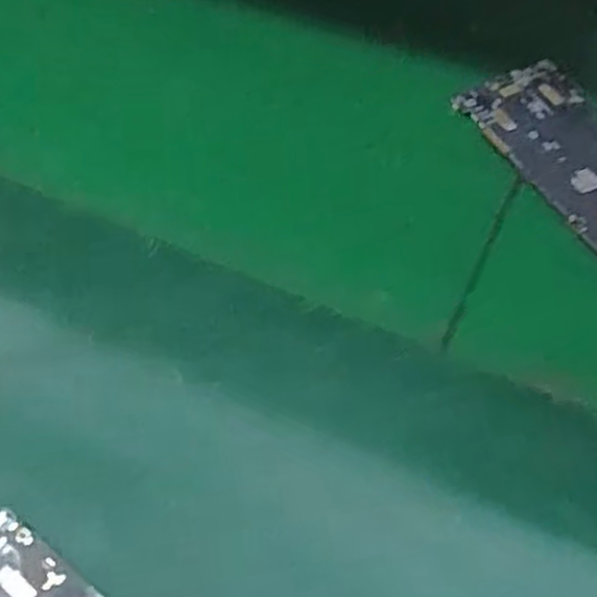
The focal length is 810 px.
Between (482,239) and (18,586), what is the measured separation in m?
0.17

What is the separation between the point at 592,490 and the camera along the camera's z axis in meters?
0.21

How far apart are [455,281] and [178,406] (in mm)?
96

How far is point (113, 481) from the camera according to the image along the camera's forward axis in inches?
8.55

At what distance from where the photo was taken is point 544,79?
31.0 cm

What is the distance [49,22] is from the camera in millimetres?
363

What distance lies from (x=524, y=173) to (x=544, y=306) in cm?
5.9

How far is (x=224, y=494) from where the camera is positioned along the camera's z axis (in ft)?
0.70

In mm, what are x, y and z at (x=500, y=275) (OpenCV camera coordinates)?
(65, -7, 260)

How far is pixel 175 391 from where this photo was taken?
0.23 meters

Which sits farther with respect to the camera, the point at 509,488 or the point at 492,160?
the point at 492,160

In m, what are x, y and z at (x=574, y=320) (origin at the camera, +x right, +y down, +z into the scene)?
(0.084, 0.007, 0.246)

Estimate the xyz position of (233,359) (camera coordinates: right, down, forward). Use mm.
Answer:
(-19, 18, 235)

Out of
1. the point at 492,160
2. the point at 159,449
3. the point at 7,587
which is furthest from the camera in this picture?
the point at 492,160

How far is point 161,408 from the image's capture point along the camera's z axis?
0.23 meters

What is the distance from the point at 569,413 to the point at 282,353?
0.264 feet

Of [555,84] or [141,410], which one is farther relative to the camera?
[555,84]

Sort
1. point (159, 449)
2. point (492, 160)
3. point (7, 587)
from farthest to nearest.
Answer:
point (492, 160)
point (159, 449)
point (7, 587)

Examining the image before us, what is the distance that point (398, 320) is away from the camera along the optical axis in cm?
24.3

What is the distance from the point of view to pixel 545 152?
0.952ft

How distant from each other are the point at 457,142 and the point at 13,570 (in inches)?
8.05

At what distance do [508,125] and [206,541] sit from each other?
0.18 meters
